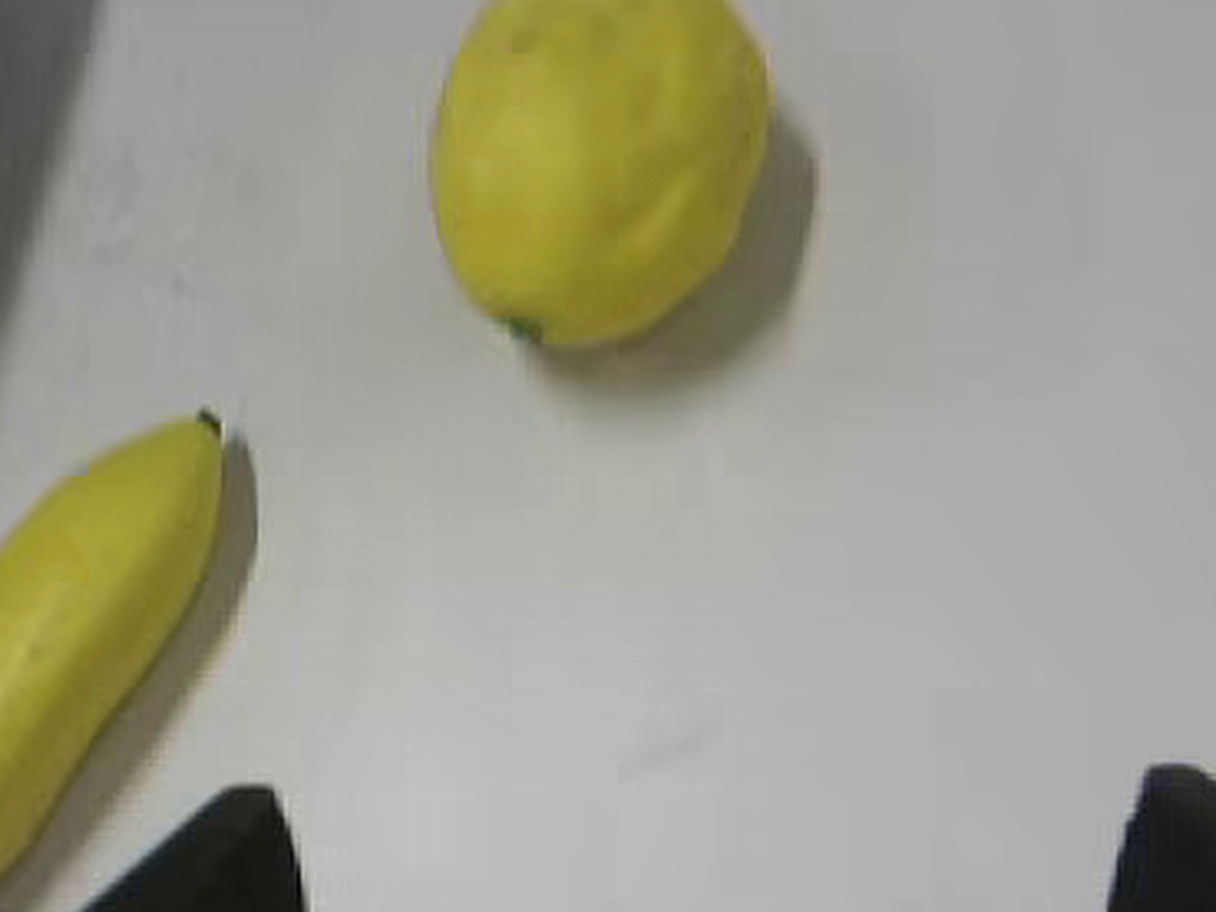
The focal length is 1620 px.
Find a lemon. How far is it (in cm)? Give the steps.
Location: (603, 114)
Edge pixels: (445, 96), (749, 197)
Size in pixels = √((749 - 445)² + (197 - 96)²) = 320 px
True size ≈ 5.2 cm
Depth = focal length · true size / size in pixels = 1620 · 5.2 / 320 = 26.3 cm
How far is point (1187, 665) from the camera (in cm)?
27.1
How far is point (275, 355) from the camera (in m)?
0.304
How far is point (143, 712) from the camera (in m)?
0.289
